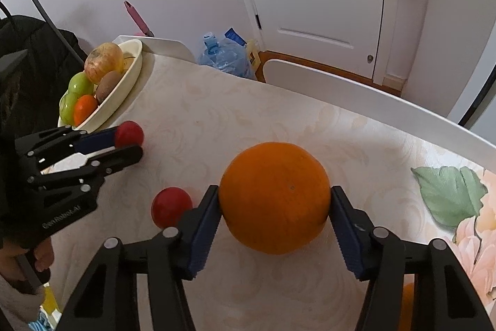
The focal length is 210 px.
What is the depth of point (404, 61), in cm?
89.9
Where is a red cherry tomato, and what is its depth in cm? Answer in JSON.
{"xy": [171, 202], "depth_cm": 12.5}
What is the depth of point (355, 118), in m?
0.15
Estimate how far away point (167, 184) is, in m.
0.16
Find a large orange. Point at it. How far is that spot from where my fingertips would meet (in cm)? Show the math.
Where the fingertips would meet: pixel (275, 194), depth ~ 12.9 cm
Large orange: pixel (273, 189), depth ~ 9.6 cm
Ahead = object depth - fingertip depth = 9.6 - 12.9 = -3.3 cm
Right of the fingertips ~ -0.1 cm
Down from the fingertips ~ -1.2 cm
Straight-line distance = sqrt(ahead**2 + right**2 + down**2) = sqrt((-3.3)**2 + (-0.1)**2 + (-1.2)**2) = 3.5 cm
